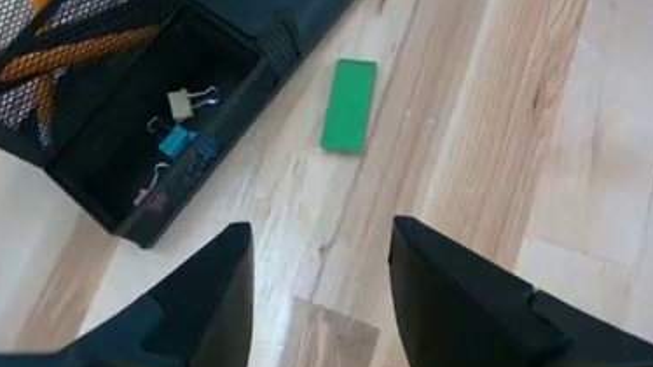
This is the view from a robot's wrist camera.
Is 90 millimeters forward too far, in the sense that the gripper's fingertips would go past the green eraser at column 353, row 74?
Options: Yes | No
No
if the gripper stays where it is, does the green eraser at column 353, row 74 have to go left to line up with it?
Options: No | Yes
Yes
